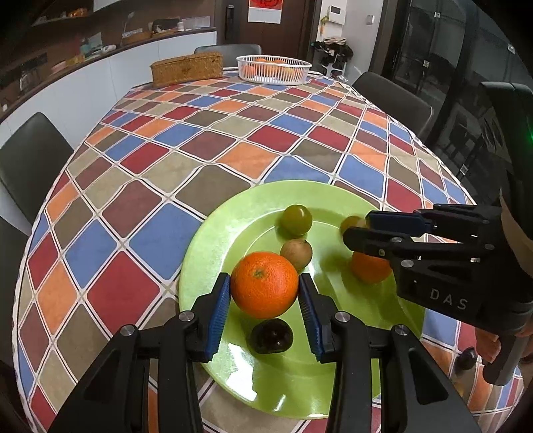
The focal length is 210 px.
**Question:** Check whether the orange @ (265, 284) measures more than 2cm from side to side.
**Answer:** yes

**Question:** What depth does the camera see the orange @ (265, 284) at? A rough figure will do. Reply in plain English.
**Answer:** I'd say 10cm.

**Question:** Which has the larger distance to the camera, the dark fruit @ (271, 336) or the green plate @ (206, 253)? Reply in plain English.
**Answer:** Farther: the green plate

